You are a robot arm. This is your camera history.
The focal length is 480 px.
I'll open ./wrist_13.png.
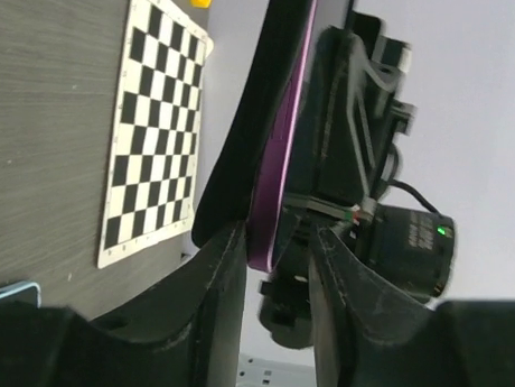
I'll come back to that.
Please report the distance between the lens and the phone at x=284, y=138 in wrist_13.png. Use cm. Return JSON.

{"value_cm": 13.8}

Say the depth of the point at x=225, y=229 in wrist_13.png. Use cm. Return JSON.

{"value_cm": 12.8}

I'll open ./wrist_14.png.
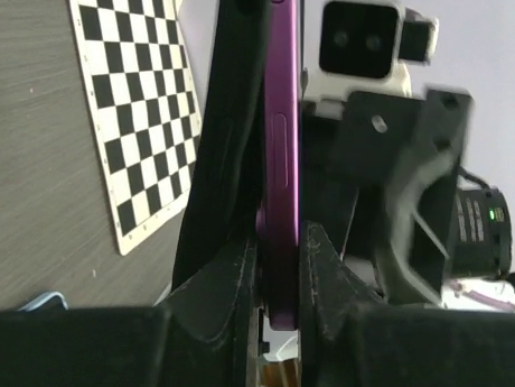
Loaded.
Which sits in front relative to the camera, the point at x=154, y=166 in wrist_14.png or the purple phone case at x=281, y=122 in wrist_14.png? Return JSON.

{"value": "purple phone case at x=281, y=122 in wrist_14.png"}

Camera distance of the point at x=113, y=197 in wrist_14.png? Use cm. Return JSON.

{"value_cm": 55.7}

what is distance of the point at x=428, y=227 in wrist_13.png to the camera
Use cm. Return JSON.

{"value_cm": 31.1}

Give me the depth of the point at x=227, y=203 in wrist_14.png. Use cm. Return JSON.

{"value_cm": 12.2}

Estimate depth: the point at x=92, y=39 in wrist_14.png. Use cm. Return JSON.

{"value_cm": 53.0}

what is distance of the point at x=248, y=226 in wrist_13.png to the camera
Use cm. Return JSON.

{"value_cm": 14.6}

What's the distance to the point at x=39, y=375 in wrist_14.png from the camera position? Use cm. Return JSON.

{"value_cm": 3.3}

